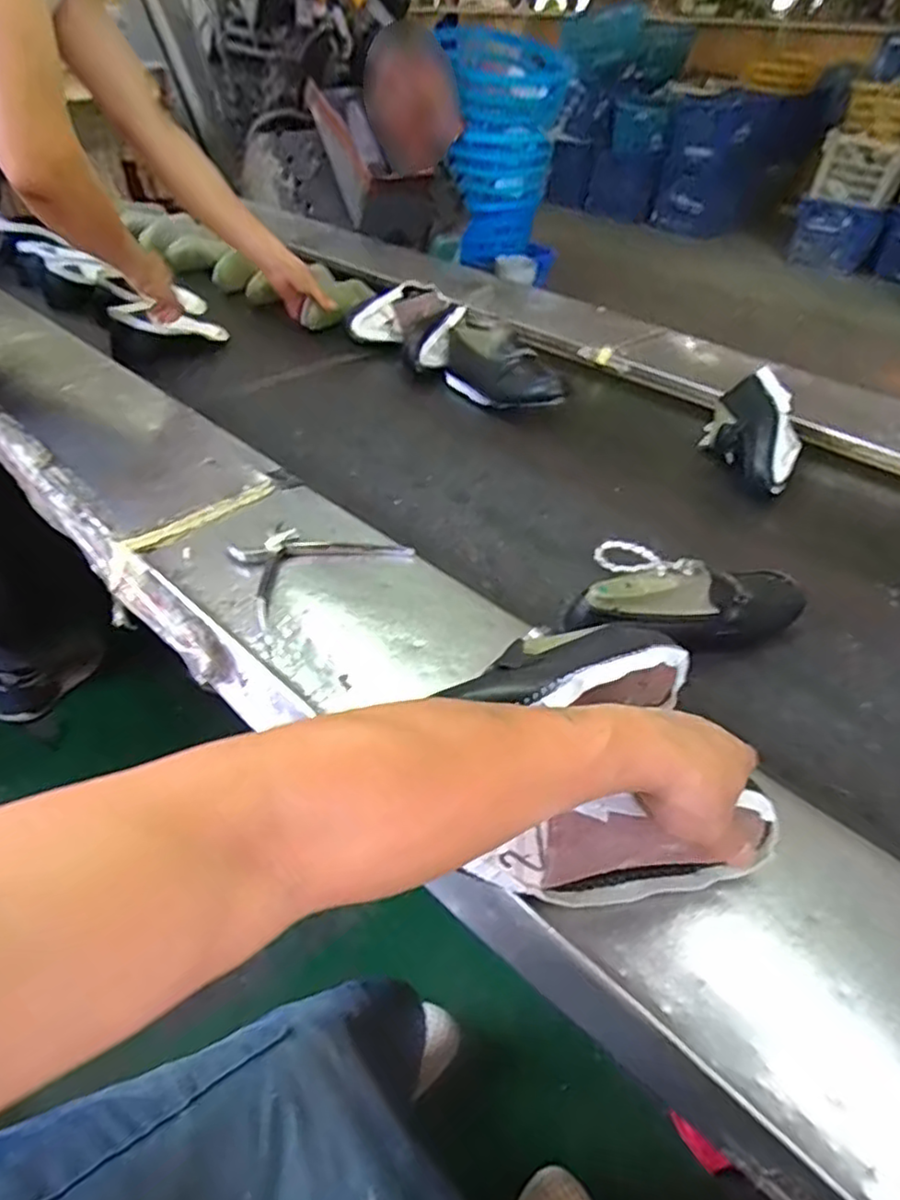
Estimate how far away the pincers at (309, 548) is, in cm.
71.0
